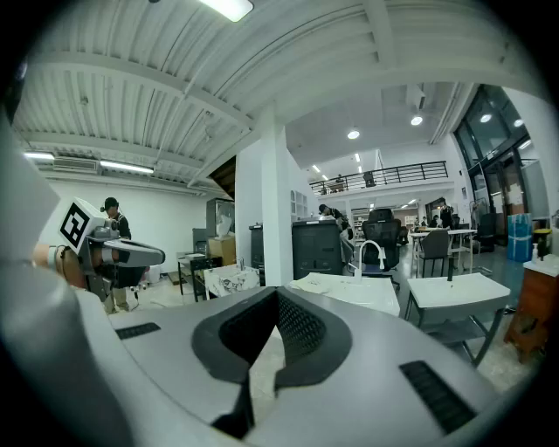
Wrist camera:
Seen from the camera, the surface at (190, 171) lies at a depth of 3.03 meters.
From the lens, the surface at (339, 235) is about 1.38 meters away.
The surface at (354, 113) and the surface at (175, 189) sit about 6.42 meters from each other.
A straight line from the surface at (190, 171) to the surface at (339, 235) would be 3.77 meters long.
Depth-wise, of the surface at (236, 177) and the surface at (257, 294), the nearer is the surface at (257, 294).
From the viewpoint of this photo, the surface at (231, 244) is 2.07 meters away.
